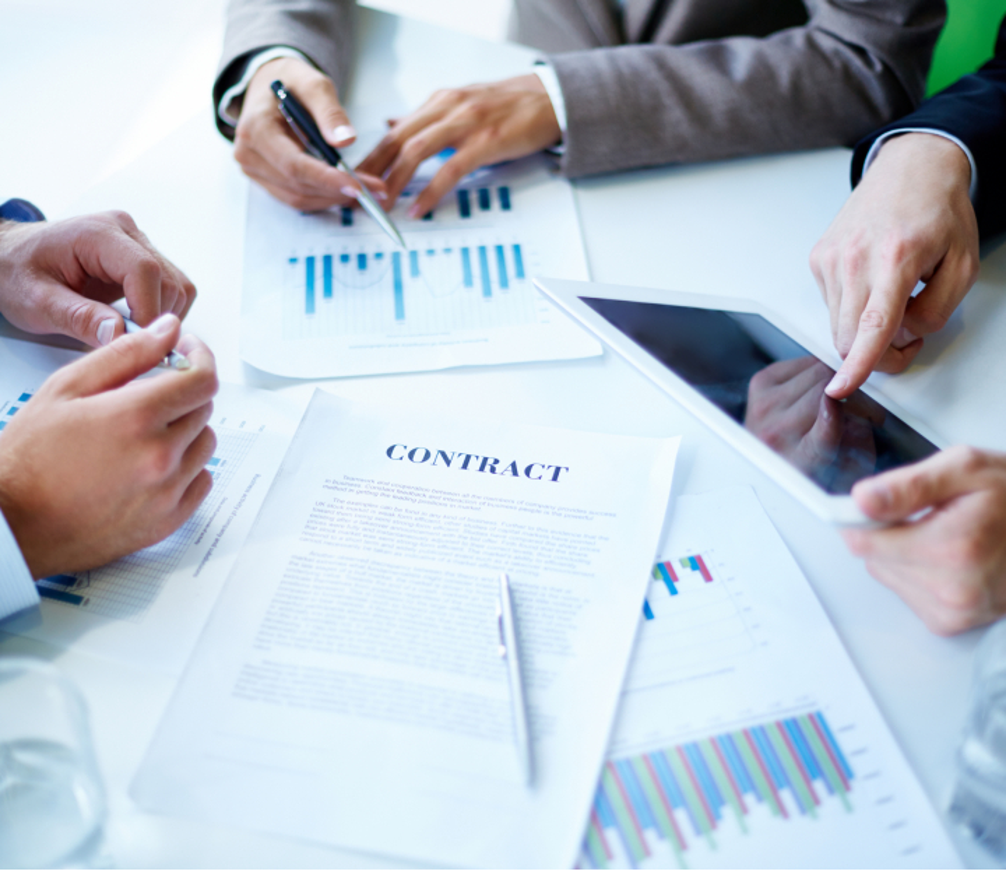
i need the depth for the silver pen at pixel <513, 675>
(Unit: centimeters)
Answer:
Approximately 45.6 cm
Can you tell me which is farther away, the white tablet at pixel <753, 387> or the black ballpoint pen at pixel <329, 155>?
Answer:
The black ballpoint pen
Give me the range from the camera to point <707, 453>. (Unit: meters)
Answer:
Approximately 0.556 m
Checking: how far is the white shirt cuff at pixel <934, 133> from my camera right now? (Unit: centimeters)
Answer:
Approximately 65.1 cm
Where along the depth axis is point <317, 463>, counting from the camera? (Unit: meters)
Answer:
Approximately 0.540 m
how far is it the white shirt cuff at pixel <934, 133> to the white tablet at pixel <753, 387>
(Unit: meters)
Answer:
Approximately 0.257 m
